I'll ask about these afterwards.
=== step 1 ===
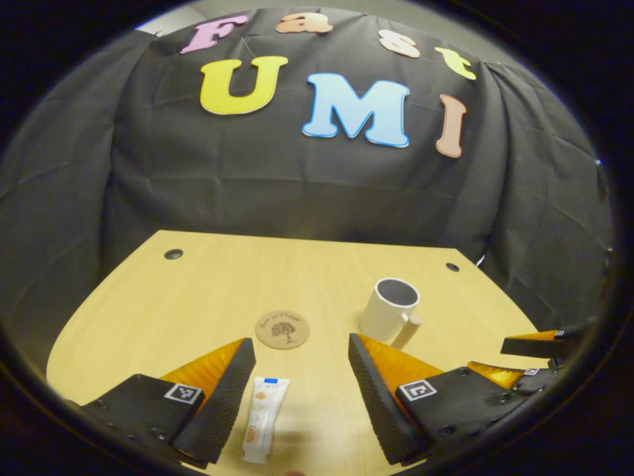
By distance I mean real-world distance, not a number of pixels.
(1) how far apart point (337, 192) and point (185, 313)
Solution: 68.7 cm or so.
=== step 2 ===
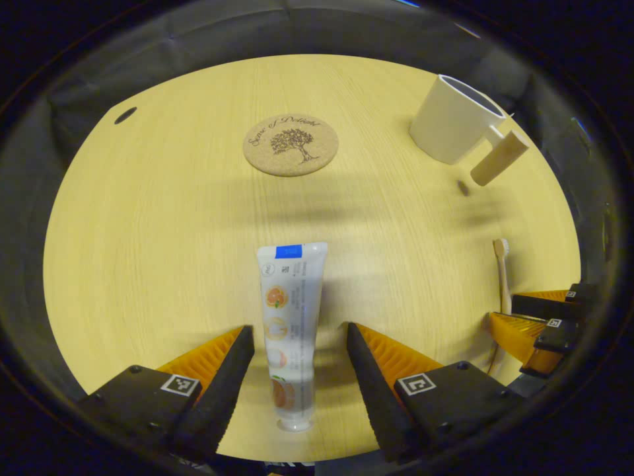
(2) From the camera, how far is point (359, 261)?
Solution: I'd estimate 15.5 cm.
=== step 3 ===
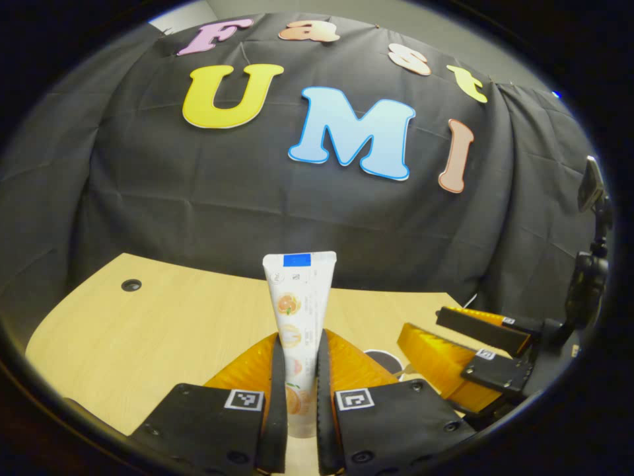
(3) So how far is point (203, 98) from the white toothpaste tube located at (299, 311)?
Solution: About 87.0 cm, straight-line.
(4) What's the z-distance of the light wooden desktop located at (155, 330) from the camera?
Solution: Close to 29.4 cm.
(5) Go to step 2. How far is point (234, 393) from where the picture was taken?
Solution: About 7.6 cm from the camera.
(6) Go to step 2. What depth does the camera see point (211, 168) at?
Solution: 16.8 cm from the camera.
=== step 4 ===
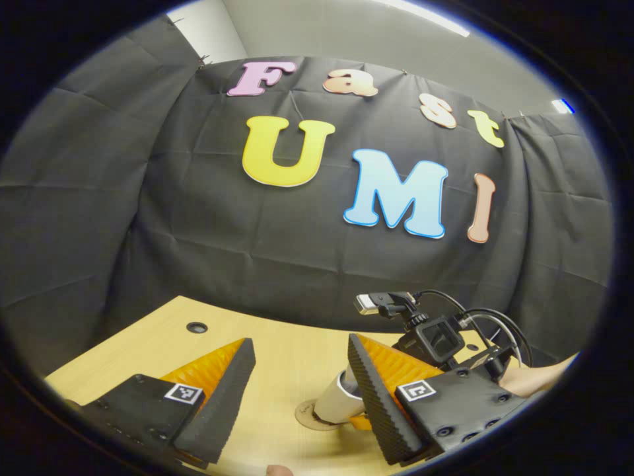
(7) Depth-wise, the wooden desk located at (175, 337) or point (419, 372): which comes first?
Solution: It looks like point (419, 372) is nearer.
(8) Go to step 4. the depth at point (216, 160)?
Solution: Roughly 78.7 cm from the viewpoint.
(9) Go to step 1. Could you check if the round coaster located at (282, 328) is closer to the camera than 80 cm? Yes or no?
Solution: Yes.
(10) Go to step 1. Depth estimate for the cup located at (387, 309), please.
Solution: The depth is 29.9 cm.
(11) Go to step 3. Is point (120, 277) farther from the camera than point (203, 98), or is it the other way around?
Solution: Point (203, 98), by depth.
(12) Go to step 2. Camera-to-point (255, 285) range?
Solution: Somewhere near 14.3 cm.
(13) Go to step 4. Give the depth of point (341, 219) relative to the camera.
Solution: Its depth is about 79.0 cm.
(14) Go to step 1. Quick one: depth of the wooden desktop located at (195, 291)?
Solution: Close to 38.9 cm.
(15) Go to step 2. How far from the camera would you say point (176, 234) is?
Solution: Roughly 14.8 cm from the viewpoint.
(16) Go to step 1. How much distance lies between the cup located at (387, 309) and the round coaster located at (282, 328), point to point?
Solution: Best guess: 17.9 cm.
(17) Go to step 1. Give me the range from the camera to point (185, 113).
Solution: 60.9 cm.
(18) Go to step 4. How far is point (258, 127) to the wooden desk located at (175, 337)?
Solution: Roughly 93.9 cm in a straight line.
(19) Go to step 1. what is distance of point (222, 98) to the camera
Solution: Somewhere near 60.4 cm.
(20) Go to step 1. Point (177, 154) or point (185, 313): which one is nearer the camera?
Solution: Point (185, 313) is in front.
